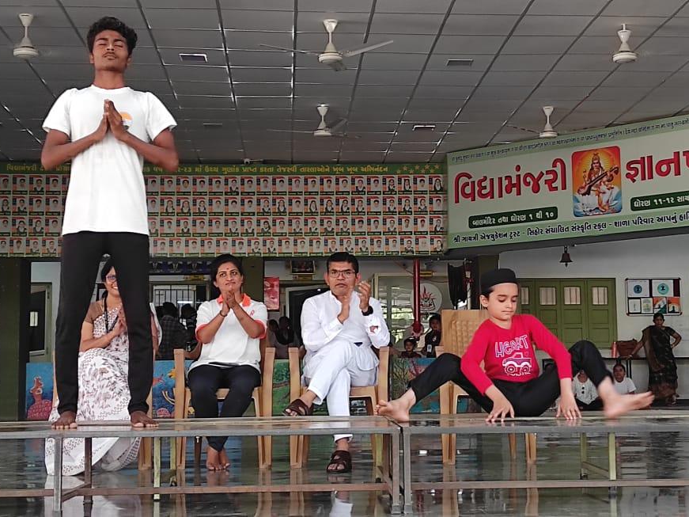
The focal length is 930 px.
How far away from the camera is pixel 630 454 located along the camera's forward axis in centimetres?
578

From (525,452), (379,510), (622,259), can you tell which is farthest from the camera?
(622,259)

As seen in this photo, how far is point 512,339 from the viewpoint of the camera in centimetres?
414

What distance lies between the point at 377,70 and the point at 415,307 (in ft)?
19.1

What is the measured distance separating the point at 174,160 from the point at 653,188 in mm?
7233

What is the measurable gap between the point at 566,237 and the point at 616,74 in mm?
2415

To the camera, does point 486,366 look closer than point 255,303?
Yes

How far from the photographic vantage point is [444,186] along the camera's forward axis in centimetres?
1155

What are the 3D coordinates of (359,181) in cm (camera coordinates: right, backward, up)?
(19, -1162, 95)

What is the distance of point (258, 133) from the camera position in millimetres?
10307

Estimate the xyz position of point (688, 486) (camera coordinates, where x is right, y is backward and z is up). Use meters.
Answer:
(1.50, -4.01, -0.99)

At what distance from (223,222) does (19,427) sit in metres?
8.01

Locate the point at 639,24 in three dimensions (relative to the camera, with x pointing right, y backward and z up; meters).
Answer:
(2.29, -7.17, 1.82)

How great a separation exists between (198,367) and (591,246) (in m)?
9.95

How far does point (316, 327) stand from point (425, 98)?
14.2ft

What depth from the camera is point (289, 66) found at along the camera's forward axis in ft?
26.5

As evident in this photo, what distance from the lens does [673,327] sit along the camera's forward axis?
13.7 meters

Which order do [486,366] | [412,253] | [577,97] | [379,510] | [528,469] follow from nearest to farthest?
[379,510] → [486,366] → [528,469] → [577,97] → [412,253]

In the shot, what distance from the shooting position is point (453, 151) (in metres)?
11.2

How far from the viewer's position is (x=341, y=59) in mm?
7191

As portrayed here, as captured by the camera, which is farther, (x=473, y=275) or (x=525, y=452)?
(x=473, y=275)

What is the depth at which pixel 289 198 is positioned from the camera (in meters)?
11.6

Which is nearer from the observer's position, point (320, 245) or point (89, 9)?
point (89, 9)
